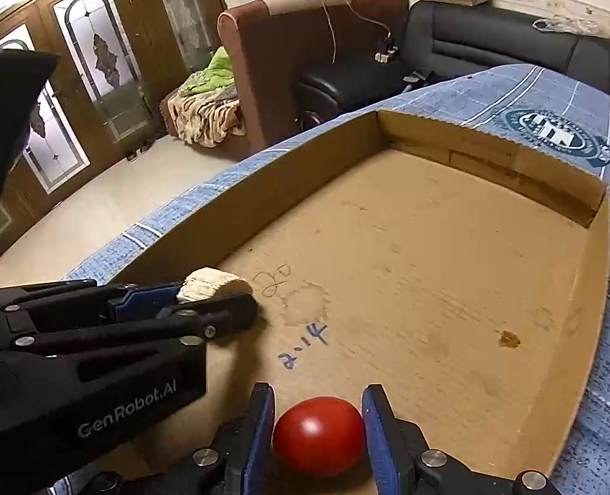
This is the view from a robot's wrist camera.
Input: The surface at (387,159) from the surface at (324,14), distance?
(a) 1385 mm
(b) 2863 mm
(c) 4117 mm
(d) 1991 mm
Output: (a) 1385 mm
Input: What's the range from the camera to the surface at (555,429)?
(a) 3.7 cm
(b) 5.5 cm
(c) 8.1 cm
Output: (c) 8.1 cm
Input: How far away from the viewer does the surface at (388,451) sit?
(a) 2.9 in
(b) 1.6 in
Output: (a) 2.9 in
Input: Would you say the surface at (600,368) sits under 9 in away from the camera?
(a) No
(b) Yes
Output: (b) Yes
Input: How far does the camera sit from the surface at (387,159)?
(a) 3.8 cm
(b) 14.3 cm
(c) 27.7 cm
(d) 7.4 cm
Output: (c) 27.7 cm
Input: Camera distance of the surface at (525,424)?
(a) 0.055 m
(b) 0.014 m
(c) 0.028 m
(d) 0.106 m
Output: (d) 0.106 m
